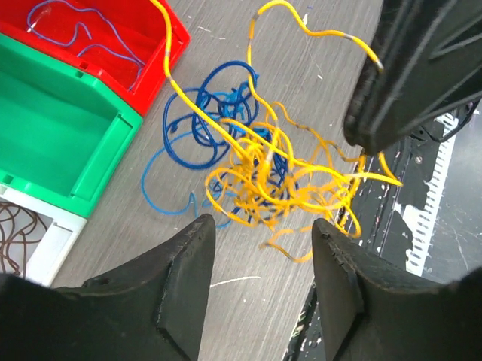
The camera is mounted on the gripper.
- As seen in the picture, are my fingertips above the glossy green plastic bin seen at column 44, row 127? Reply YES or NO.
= NO
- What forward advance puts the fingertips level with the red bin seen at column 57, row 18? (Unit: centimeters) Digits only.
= 31.1
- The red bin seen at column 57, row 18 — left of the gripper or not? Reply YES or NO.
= YES
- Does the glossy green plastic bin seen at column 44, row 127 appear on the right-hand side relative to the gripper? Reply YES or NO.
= NO
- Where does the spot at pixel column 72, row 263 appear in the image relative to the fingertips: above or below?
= below
